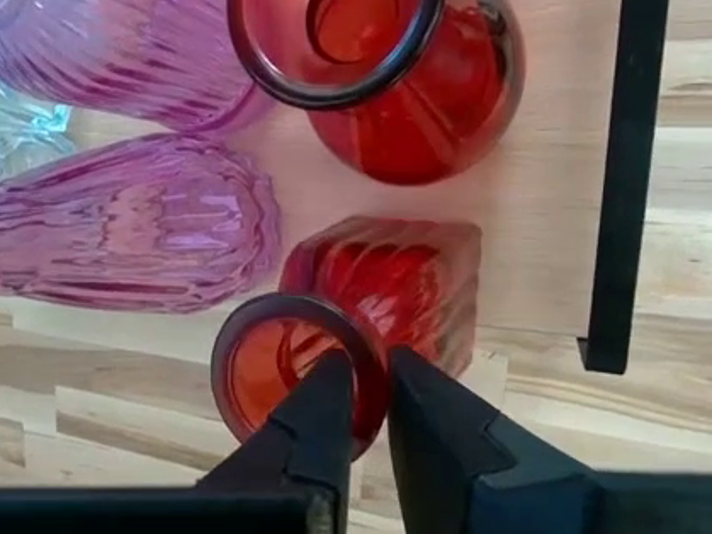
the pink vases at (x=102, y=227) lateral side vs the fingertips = left
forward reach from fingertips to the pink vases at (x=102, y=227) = 2.5 inches
